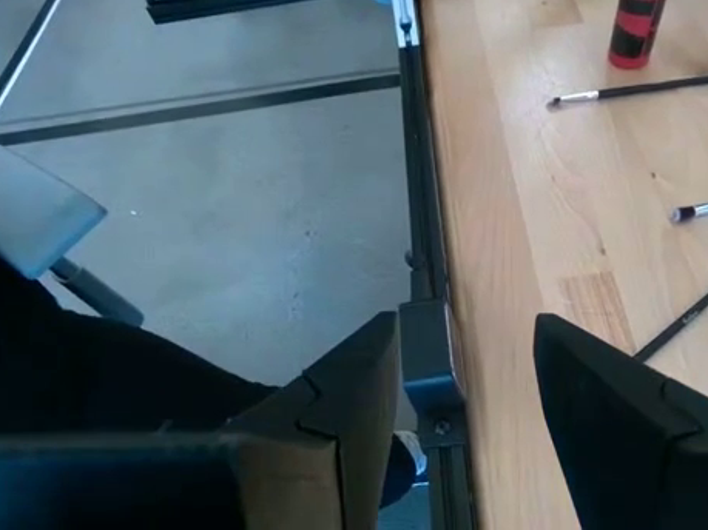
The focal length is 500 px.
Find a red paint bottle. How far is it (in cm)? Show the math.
Pixel: (640, 30)
Opposite edges: (617, 13), (657, 25)
Apparent size = sqrt((657 - 617)^2 + (25 - 13)^2) = 42 px
Physical size: about 3.1 cm
Depth = focal length * physical size / apparent size = 500 * 3.1 / 42 = 36.9 cm
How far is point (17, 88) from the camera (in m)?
2.001
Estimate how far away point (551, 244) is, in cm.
33.1
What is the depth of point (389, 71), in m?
1.769
